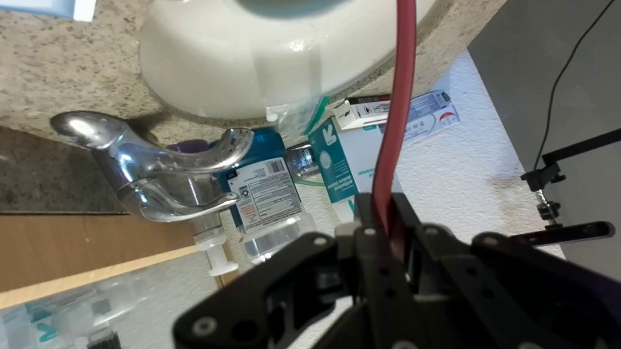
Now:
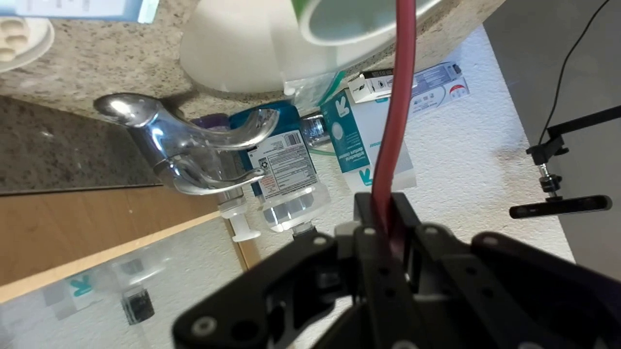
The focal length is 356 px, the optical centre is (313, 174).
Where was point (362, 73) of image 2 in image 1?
[347, 99]
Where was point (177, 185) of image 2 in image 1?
[143, 212]
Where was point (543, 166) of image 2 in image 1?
[540, 192]
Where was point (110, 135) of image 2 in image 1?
[73, 159]
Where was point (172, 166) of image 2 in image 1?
[137, 191]
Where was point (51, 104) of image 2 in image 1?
[0, 121]
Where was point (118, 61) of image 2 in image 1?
[69, 72]
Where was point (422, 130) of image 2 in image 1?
[413, 159]
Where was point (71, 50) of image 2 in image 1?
[9, 55]
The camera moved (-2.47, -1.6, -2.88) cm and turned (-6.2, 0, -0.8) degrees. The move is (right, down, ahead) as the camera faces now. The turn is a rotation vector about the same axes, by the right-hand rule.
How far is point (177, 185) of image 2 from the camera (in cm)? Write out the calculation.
Same point in image 1: (143, 212)
Lens distortion: small
Corrected for the turn = (143, 212) rotated by (6.2, 0, 0.8) degrees = (144, 171)
Parallax in x = 144 − 177 = -33 px
Pixels from centre = 144 − 313 = -169 px
Depth = (focal length × move right − pixels from centre × move ahead) / parallax = (356 × (-2.47) − (-169) × (-2.88)) / (-33) = (-879.32 − 486.72) / (-33) = -1366.04 / (-33) = 41.4 cm
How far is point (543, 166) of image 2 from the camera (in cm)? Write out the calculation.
Same point in image 1: (540, 192)
Lens distortion: small
Corrected for the turn = (540, 192) rotated by (6.2, 0, 0.8) degrees = (540, 157)
Parallax in y = 157 − 166 = -9 px, too small to triangulate
Estimated depth ≈ 73.6 cm
